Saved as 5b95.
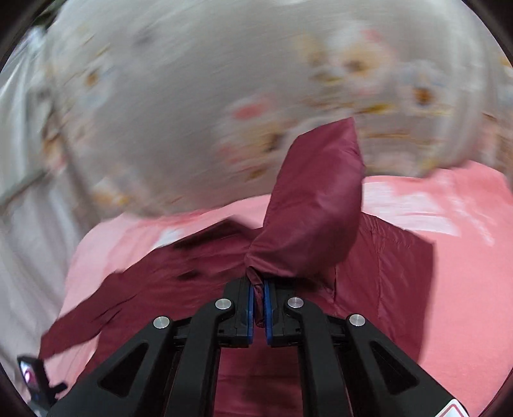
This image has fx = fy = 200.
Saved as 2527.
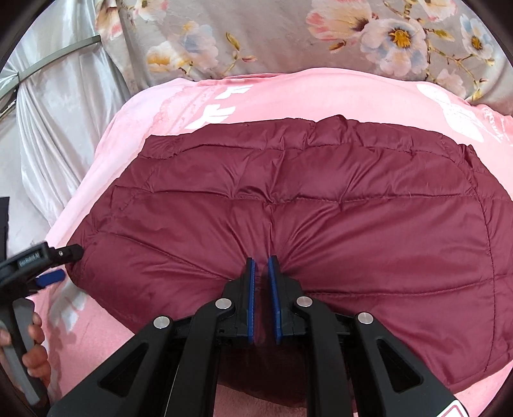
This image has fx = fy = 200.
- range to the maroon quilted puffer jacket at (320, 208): 5.2 in
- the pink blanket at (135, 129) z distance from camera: 16.5 in
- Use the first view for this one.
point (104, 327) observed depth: 10.7 in
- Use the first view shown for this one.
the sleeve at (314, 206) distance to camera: 3.7 in
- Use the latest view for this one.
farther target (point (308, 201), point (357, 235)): point (308, 201)
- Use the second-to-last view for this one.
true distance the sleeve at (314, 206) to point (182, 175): 17.9 in
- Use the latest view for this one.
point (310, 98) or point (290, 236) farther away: point (310, 98)
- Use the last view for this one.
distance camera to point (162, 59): 17.6 in
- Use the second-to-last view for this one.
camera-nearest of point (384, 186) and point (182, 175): point (384, 186)
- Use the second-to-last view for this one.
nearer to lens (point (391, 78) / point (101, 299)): point (391, 78)
